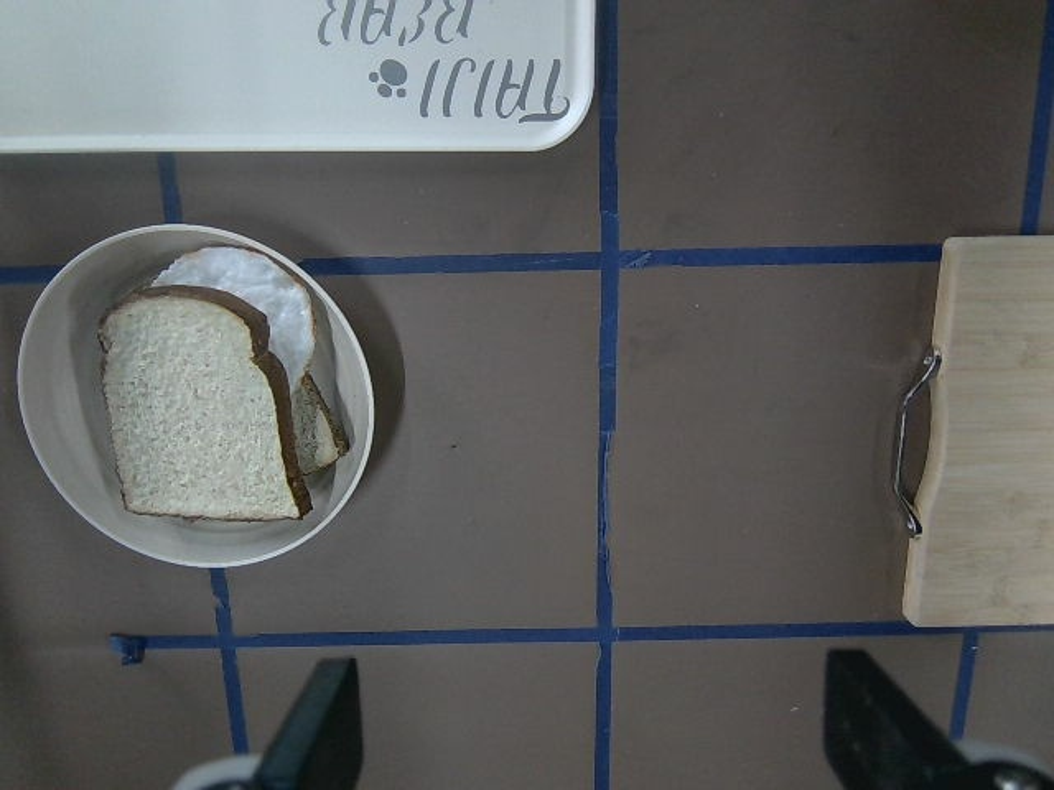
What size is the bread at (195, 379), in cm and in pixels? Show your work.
Physical size ≈ 13.6 cm
Opposite edges: (179, 285), (219, 518)
Apparent size = √((219 − 179)² + (518 − 285)²) = 236 px
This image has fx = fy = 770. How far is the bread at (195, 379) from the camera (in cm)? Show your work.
Distance from the camera = focal length × physical size / apparent size = 770 × 13.6 / 236 = 44.4 cm
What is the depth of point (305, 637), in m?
0.495
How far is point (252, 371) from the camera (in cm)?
40.4
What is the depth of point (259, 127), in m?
0.416
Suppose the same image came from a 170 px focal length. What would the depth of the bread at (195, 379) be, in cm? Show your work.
Distance from the camera = focal length × physical size / apparent size = 170 × 13.6 / 236 = 9.8 cm
